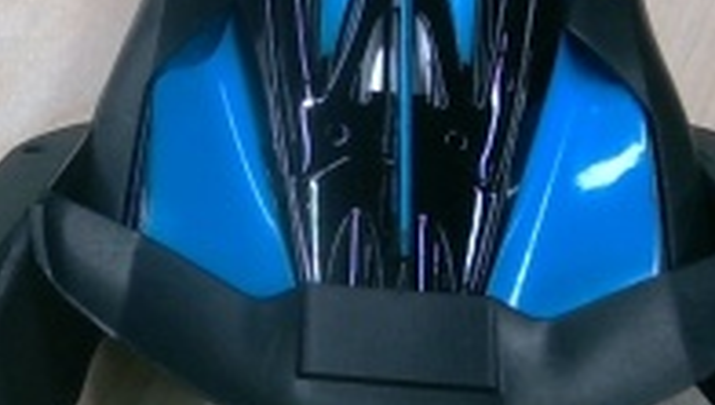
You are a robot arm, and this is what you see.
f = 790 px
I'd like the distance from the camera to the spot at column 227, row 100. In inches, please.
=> 2.9in
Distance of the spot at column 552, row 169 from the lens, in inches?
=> 2.9in
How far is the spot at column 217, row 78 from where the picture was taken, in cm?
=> 7.5cm
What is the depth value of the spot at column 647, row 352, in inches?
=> 2.5in
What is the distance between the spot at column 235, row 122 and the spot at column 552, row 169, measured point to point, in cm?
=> 3.0cm
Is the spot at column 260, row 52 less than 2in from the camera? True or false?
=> False
